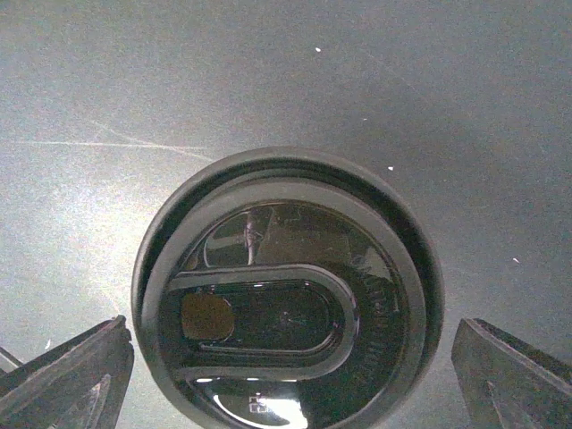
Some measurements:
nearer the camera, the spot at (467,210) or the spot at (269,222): spot at (269,222)
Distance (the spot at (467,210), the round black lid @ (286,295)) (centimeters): 15.7
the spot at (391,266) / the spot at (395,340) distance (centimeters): 1.9
